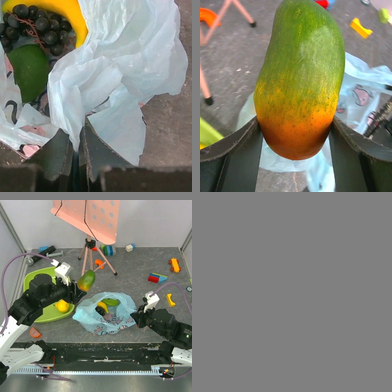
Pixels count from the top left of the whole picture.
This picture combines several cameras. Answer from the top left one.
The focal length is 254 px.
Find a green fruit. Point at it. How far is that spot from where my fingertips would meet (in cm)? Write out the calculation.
Where the fingertips would meet: at (77, 120), depth: about 14.9 cm
Green fruit: at (30, 71), depth: about 33.5 cm
Ahead = object depth - fingertip depth = 33.5 - 14.9 = 18.6 cm
Right of the fingertips: about -6.4 cm
Down from the fingertips: about -4.3 cm
Straight-line distance = sqrt(ahead^2 + right^2 + down^2) = sqrt(18.6^2 + (-6.4)^2 + (-4.3)^2) = 20.1 cm
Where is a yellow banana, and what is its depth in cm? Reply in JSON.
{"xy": [57, 3], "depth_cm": 36.6}
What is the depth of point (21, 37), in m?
0.387
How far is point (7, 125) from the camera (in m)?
0.218
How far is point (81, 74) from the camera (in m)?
0.140
